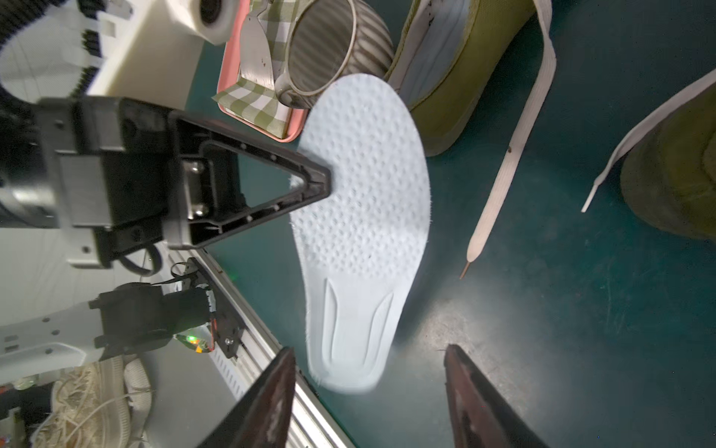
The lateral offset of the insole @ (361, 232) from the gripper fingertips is 0.1 centimetres left.
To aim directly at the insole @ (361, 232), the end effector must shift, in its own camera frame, up.
